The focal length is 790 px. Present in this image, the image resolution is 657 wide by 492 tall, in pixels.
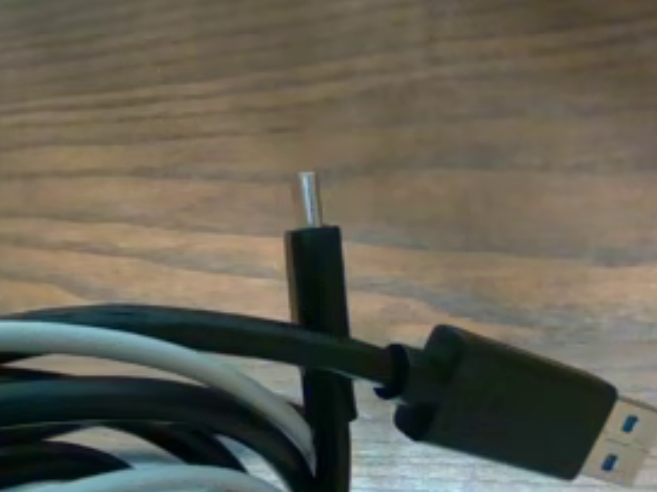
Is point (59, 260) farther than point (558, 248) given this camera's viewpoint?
Yes

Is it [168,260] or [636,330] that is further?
[168,260]

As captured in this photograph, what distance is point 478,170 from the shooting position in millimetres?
248

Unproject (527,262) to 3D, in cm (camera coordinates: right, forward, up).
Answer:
(5.6, 24.1, -0.6)

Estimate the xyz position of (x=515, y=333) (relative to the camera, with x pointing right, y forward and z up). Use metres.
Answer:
(0.053, 0.239, -0.026)

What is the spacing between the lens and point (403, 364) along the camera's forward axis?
0.127m

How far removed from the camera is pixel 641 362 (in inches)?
9.03

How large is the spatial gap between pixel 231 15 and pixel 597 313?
0.501 ft

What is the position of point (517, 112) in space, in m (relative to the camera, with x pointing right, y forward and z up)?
(0.053, 0.246, 0.038)

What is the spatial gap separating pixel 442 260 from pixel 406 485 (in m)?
0.070

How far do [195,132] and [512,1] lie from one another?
0.354 feet

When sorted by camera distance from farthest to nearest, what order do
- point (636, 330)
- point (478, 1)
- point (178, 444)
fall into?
point (478, 1)
point (636, 330)
point (178, 444)

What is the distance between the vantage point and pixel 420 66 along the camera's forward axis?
0.841 feet

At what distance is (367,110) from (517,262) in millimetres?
67

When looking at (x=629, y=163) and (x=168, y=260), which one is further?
(x=168, y=260)

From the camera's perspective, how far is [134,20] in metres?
0.289

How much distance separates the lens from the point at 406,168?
0.833 ft

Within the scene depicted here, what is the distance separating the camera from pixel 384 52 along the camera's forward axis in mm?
260

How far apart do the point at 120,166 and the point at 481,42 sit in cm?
12.9

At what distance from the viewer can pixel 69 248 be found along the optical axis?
0.945 feet

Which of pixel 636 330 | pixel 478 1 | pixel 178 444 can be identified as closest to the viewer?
pixel 178 444

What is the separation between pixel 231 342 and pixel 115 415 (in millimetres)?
22

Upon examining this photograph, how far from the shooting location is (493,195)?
0.806 feet
